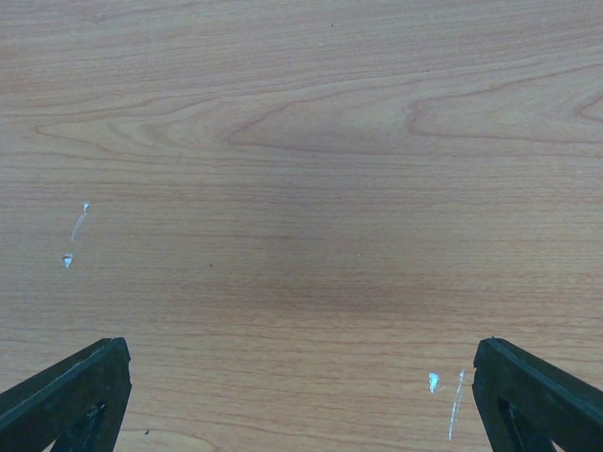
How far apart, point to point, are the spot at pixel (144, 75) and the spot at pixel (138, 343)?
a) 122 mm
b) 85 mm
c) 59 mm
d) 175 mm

d)

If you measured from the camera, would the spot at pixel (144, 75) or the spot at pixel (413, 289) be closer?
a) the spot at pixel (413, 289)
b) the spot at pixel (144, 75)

a)

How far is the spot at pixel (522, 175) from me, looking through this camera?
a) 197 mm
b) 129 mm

a)

